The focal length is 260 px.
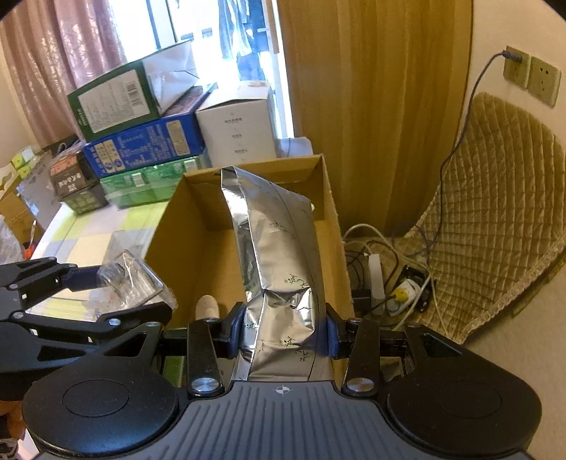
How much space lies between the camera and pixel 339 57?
18.58 inches

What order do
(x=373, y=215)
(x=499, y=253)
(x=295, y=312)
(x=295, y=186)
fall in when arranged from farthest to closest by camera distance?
(x=373, y=215) → (x=499, y=253) → (x=295, y=186) → (x=295, y=312)

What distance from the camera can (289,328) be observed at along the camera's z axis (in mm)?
100

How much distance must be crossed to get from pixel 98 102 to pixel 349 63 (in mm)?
529

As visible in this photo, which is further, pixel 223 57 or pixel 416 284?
pixel 223 57

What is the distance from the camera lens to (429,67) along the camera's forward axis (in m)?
0.467

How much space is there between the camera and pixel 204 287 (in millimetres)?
376

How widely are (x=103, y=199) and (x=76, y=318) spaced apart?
0.320 m

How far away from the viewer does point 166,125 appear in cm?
40.2

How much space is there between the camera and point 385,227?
34.96 inches

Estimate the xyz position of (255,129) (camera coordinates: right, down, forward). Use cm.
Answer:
(-4.8, -20.4, 43.5)

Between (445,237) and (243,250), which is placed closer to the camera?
(243,250)

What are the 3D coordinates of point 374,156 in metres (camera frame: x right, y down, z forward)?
(0.257, -0.247, 0.677)

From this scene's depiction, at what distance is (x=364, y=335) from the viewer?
0.082 m

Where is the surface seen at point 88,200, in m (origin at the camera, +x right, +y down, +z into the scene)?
(-0.485, -0.113, 0.526)

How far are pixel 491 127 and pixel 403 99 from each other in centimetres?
23.8

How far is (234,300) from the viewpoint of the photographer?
0.359 meters

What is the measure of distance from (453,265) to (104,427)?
75.7cm

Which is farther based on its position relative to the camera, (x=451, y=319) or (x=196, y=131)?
(x=451, y=319)

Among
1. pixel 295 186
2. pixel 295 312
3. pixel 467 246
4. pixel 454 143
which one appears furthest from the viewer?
pixel 454 143

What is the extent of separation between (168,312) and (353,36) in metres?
0.613

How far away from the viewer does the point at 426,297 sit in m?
0.614

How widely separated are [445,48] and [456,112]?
0.195 metres
